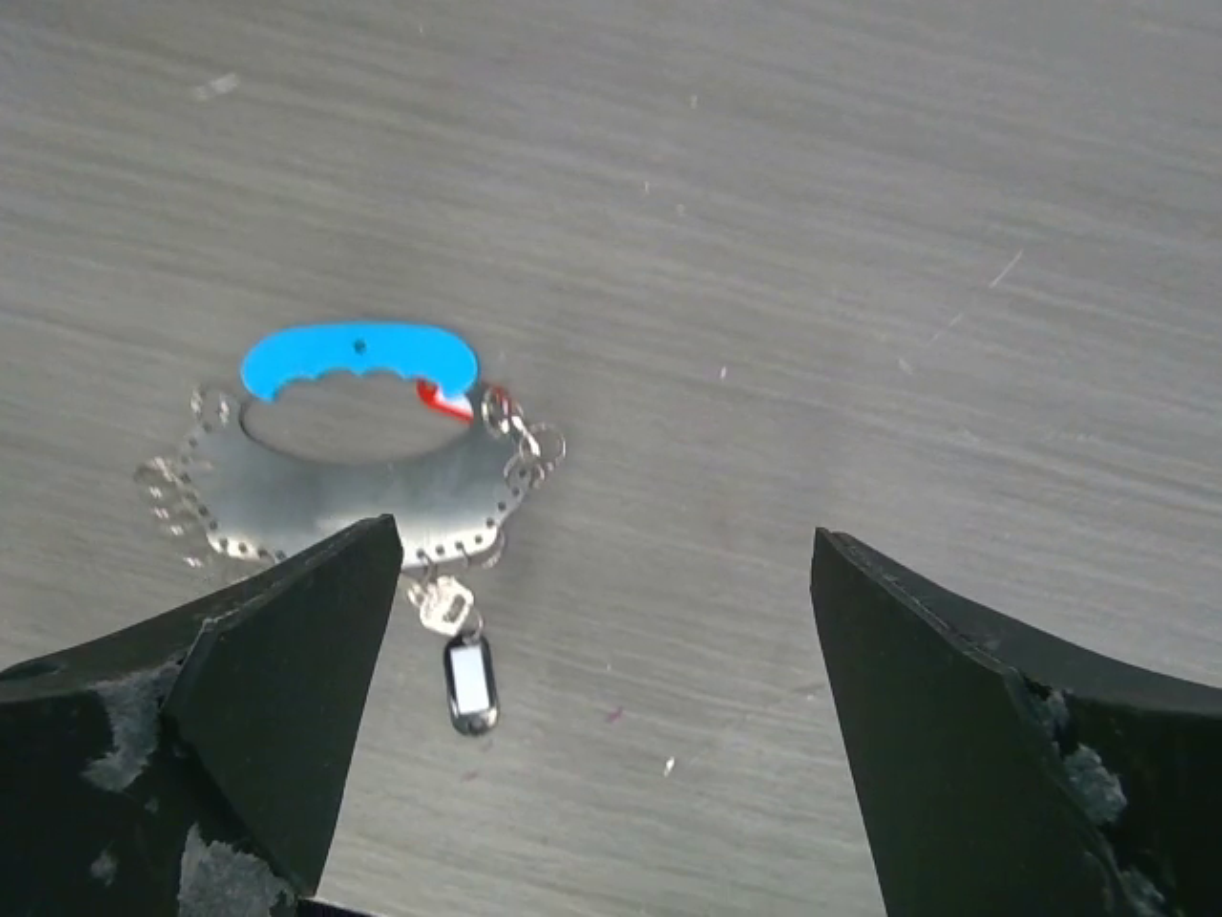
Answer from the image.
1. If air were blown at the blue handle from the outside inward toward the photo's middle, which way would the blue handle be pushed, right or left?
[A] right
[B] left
[A]
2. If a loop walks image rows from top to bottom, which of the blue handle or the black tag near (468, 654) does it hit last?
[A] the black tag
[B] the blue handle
[A]
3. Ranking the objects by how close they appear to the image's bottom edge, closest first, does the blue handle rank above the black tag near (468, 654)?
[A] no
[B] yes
[A]
